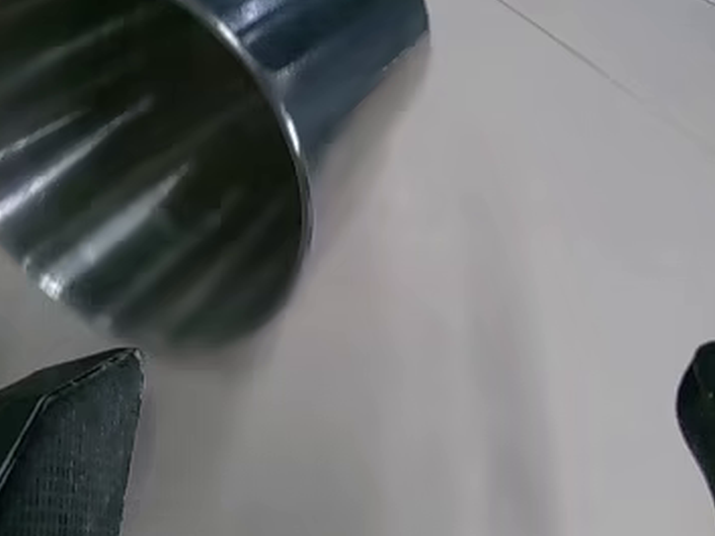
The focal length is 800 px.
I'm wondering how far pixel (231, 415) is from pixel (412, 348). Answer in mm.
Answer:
51 mm.
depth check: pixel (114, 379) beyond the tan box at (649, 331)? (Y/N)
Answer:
Not in the image.
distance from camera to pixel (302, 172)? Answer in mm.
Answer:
116 mm.
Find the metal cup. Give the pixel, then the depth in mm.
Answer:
(179, 114), 162 mm
